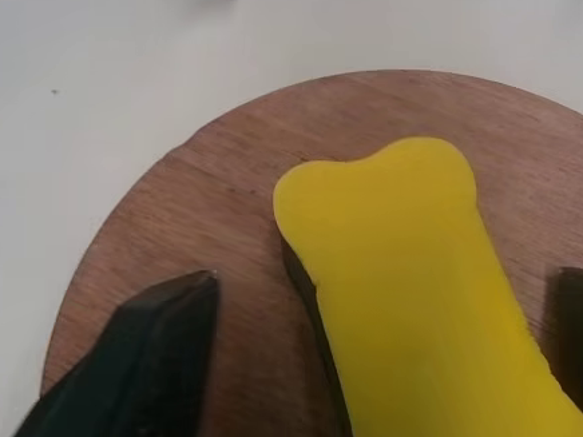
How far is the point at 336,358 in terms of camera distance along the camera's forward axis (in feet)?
0.27

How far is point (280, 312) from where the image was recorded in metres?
0.11

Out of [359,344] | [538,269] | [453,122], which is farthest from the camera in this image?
[453,122]

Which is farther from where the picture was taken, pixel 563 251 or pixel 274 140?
pixel 274 140

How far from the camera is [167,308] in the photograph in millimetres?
83

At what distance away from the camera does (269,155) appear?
0.431 ft

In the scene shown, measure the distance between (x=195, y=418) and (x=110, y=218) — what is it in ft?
0.18

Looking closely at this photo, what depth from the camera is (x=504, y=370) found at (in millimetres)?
78

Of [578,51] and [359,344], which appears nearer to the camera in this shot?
[359,344]

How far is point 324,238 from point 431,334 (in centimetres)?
2.6

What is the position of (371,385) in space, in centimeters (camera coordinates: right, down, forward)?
(1.2, 2.6, 8.1)

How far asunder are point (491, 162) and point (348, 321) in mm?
61

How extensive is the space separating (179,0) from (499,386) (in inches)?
6.24

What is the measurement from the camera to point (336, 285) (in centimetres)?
9.0

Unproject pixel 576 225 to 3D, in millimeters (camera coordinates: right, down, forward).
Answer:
(64, 1, 112)

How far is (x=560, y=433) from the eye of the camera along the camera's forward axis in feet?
0.23

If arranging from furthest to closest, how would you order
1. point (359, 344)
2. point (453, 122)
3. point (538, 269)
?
point (453, 122)
point (538, 269)
point (359, 344)

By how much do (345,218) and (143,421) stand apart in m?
0.05

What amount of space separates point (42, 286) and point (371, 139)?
0.09 metres

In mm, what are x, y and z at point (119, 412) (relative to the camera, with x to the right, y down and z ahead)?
(-20, 23, 63)

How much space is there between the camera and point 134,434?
0.213 ft

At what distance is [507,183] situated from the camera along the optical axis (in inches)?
4.69

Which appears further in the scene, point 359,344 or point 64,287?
point 64,287
